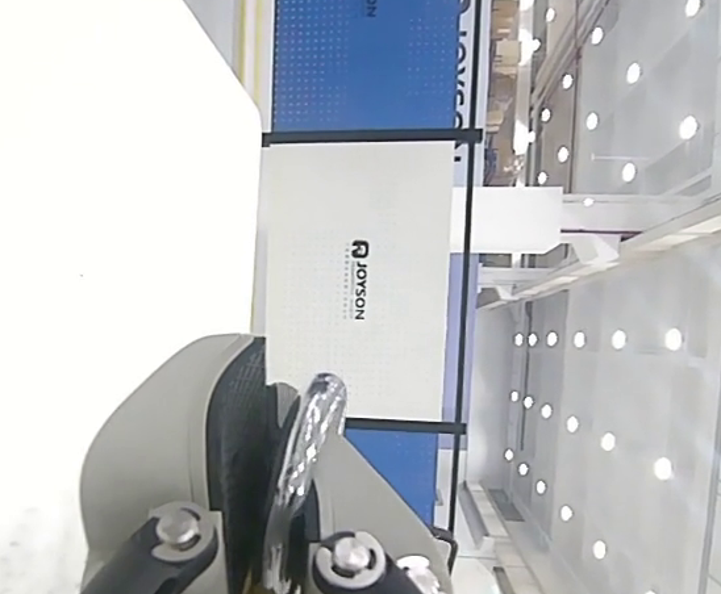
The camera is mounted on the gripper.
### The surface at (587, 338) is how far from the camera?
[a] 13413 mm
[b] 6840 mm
b

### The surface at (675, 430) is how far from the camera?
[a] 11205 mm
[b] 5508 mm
b

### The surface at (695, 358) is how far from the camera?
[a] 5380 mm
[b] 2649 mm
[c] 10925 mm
a

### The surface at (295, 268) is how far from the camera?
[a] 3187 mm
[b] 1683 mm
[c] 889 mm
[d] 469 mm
a

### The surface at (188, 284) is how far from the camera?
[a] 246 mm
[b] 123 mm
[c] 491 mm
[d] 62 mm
c

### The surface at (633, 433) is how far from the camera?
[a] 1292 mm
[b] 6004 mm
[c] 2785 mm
b

